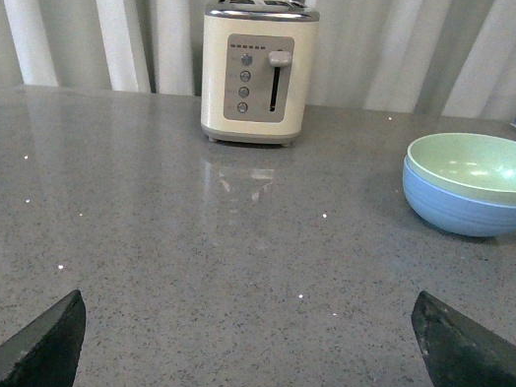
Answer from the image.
Relative to my fingertips, how far to the side is the blue bowl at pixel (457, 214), in centimetres?
=> right: 22.3
Is the blue bowl still farther away than 50 cm along the line the tool tip is pointing? Reply YES or NO.
=> NO
